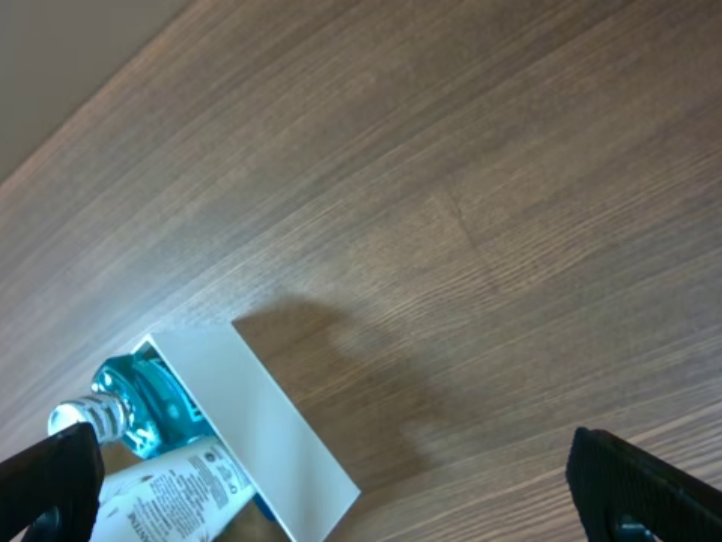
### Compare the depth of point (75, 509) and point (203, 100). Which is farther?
Point (203, 100).

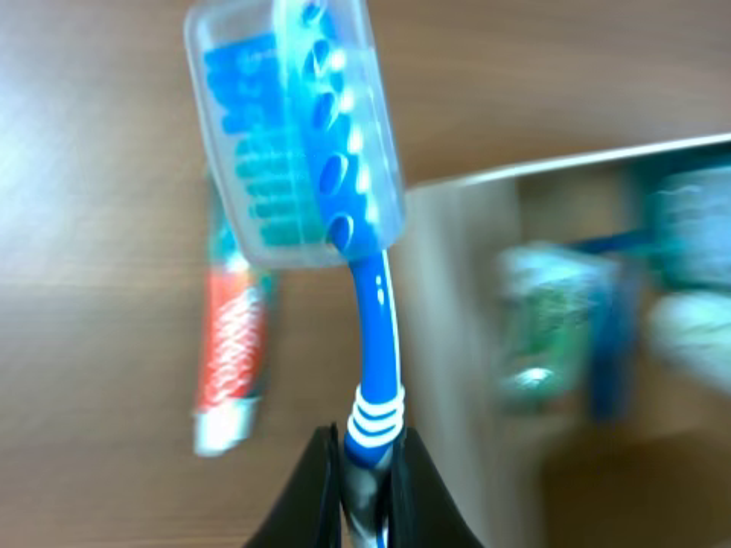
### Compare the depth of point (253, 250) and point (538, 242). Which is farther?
Point (538, 242).

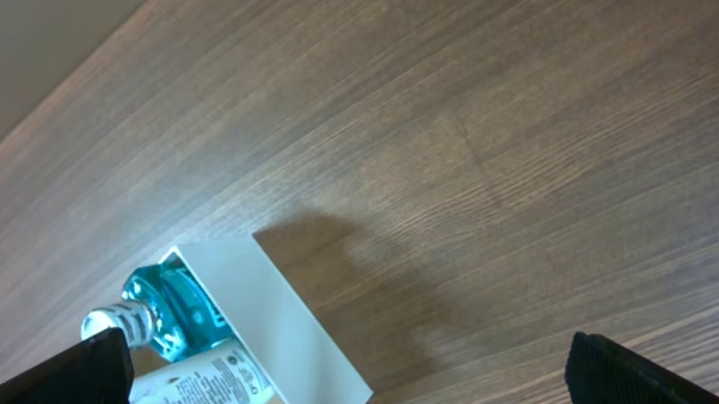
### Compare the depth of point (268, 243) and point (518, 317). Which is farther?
Point (268, 243).

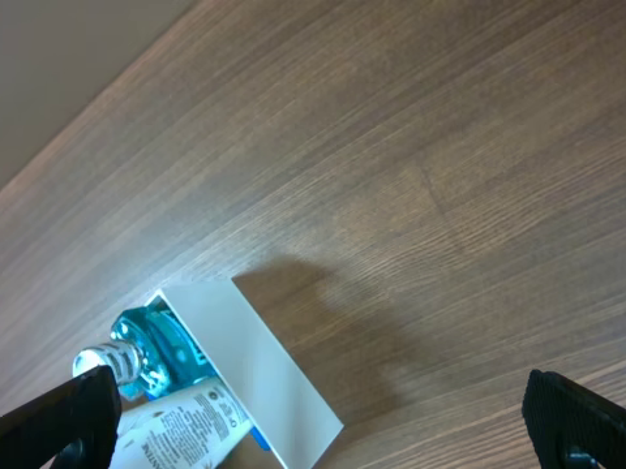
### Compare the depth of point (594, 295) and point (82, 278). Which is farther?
Point (82, 278).

